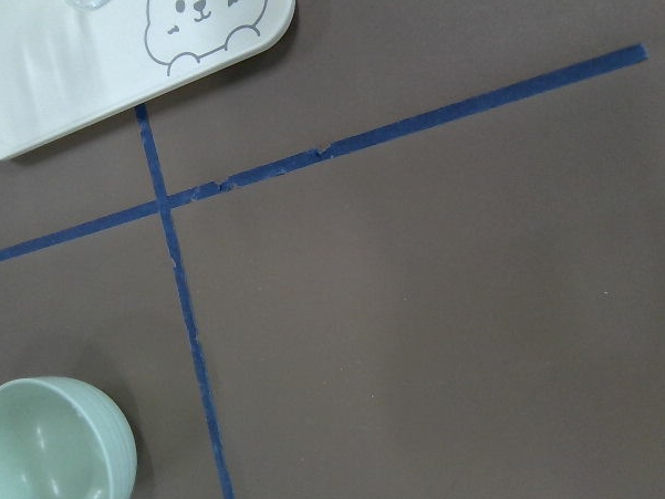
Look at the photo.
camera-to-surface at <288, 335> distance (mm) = 358
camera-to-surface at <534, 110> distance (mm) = 295
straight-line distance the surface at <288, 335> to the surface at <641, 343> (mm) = 216
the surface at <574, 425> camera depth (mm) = 299
